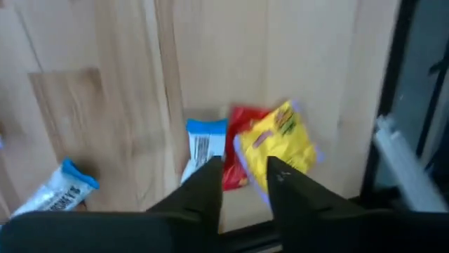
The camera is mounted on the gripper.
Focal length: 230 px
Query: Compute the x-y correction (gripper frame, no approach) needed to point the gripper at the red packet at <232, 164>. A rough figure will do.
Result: The sideways and vertical offset from the gripper's axis to the red packet at <232, 164> is 4 mm to the left and 49 mm down.
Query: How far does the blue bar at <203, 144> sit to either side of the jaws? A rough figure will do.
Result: Roughly 28 mm to the left.
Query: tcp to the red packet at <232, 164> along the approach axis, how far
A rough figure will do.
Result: I'd say 91 mm.
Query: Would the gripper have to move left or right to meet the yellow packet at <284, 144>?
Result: Right, judging by the image.
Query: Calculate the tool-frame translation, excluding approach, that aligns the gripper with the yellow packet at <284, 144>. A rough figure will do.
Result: Shift 44 mm to the right and 30 mm down.
